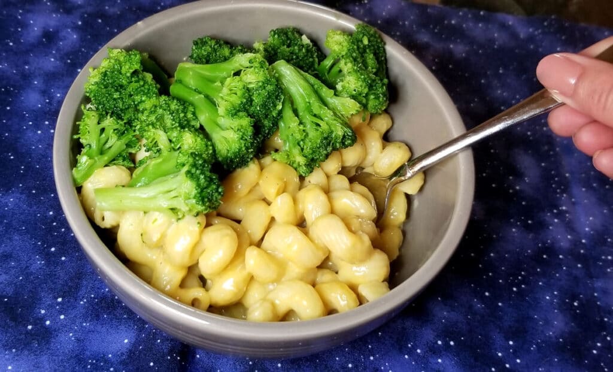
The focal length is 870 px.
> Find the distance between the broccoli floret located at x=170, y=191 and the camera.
32 cm.
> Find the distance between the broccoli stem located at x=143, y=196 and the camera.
33 cm.
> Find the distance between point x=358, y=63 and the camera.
36 cm.
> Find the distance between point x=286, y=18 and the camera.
38 cm.
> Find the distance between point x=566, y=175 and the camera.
44 cm.
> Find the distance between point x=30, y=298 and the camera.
35 cm.
